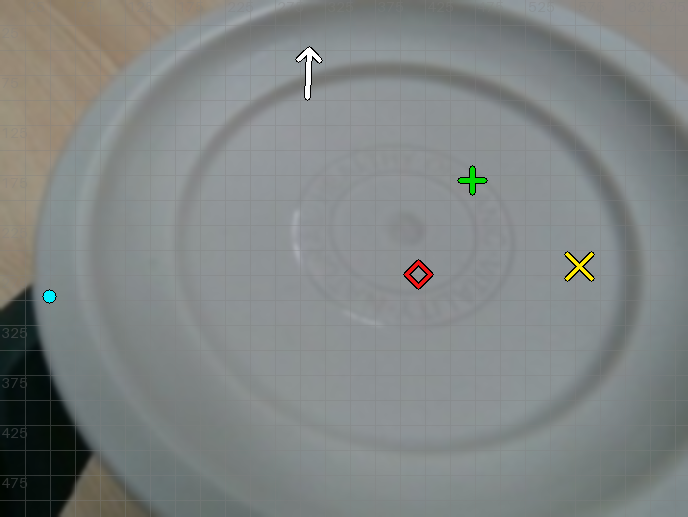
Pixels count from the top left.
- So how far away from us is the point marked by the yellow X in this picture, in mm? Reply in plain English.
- About 77 millimeters.
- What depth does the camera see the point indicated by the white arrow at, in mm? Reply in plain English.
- Close to 89 millimeters.
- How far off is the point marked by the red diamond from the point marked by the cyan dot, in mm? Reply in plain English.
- Estimated: 45 millimeters.
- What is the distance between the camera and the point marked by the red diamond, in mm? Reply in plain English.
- It's about 77 millimeters away.
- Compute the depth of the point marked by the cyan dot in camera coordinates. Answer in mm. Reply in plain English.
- 65 millimeters or so.
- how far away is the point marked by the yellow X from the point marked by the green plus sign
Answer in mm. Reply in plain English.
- roughly 18 millimeters
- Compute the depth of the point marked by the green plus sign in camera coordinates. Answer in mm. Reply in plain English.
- Depth: 83 millimeters.
